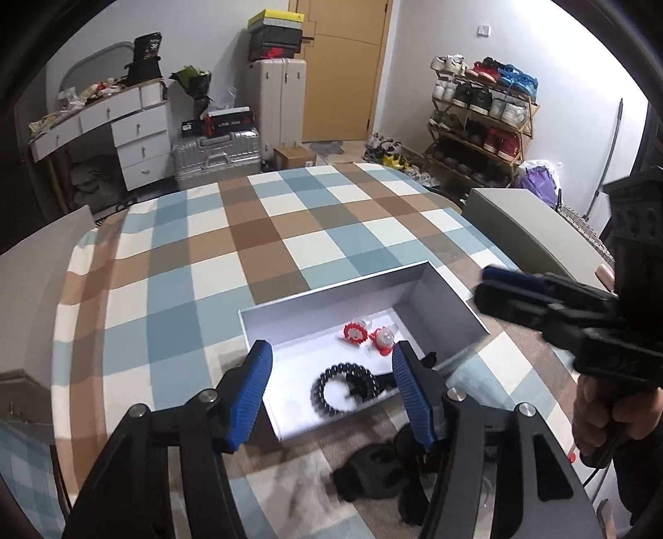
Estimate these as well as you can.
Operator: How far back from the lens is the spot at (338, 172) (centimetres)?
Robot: Approximately 52.0 centimetres
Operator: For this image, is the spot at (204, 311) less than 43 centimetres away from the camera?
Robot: Yes
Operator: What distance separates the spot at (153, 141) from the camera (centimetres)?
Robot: Approximately 101.2 centimetres
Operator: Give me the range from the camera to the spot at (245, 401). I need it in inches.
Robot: Approximately 3.1 inches
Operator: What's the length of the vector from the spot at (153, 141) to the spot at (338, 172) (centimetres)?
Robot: Approximately 126.6 centimetres
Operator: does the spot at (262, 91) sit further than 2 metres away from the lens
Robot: No
